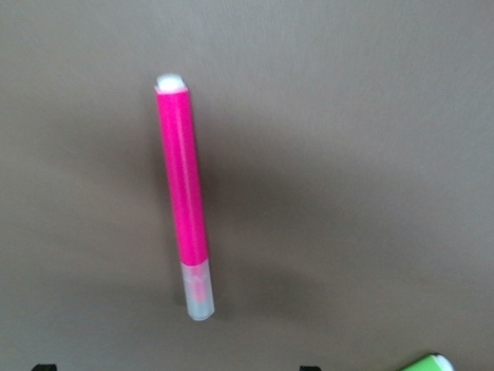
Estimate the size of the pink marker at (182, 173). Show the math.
True size ≈ 13.6 cm
Opposite edges: (169, 74), (203, 320)
Size in the image = √((203 − 169)² + (320 − 74)²) = 248 px
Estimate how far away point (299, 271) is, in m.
0.230
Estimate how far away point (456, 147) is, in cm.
20.1
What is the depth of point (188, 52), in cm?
18.9
